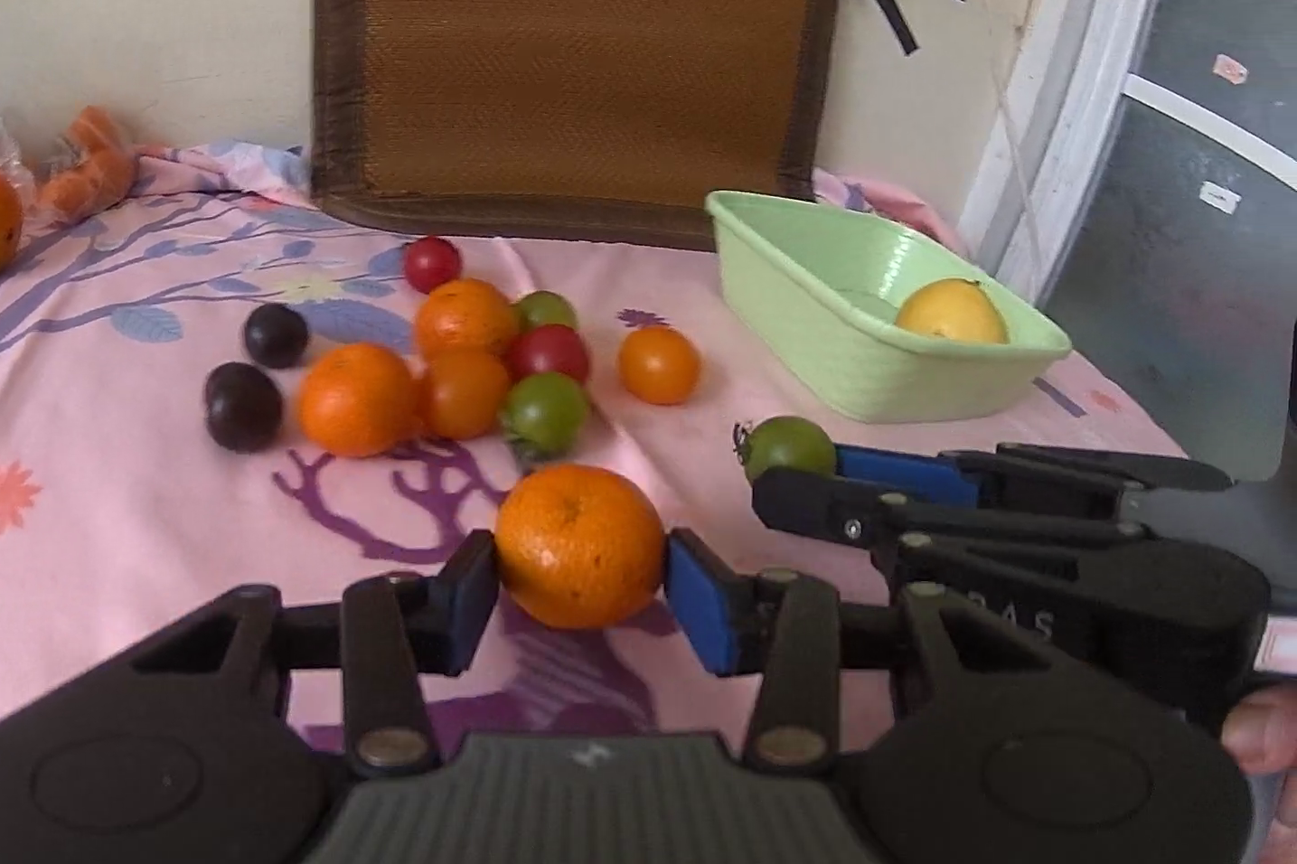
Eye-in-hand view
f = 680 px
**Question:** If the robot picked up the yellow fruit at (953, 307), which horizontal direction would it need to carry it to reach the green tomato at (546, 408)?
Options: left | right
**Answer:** left

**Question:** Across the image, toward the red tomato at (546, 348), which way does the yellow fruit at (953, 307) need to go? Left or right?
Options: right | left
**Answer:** left

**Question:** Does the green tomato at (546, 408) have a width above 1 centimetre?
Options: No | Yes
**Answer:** Yes

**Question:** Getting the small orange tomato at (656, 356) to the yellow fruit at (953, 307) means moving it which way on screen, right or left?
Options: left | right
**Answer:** right

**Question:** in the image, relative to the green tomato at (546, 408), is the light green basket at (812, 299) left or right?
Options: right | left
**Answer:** right

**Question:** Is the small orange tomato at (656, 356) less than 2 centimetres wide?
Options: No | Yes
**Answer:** No

